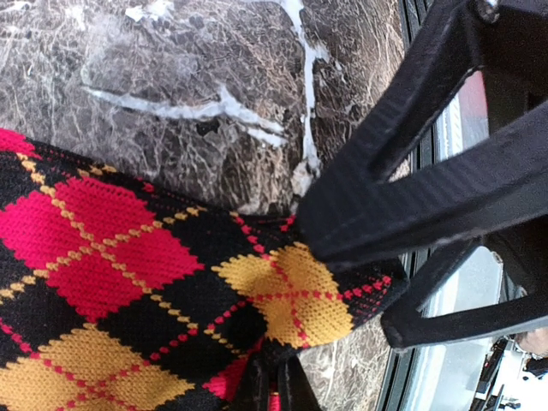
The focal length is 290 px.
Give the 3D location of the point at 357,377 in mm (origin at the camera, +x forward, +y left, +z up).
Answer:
(144, -52, -98)

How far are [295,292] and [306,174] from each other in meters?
0.053

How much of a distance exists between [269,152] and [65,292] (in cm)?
8.1

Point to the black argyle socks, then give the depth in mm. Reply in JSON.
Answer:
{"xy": [128, 282], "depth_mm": 66}

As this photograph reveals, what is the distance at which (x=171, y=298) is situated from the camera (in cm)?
7.3

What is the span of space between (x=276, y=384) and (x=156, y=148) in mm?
77

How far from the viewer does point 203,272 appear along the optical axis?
79 mm

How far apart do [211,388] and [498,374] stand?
92.6 cm

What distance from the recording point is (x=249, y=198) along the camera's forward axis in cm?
10.2

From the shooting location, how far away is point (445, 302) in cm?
22.1

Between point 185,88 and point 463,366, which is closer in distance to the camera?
point 185,88

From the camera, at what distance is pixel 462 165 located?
0.043 m

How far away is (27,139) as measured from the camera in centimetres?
5.6

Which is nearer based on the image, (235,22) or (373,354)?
(235,22)

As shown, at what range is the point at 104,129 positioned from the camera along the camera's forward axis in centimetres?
7.2

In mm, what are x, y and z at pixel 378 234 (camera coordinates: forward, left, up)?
(50, -20, -5)

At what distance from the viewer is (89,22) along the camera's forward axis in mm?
66
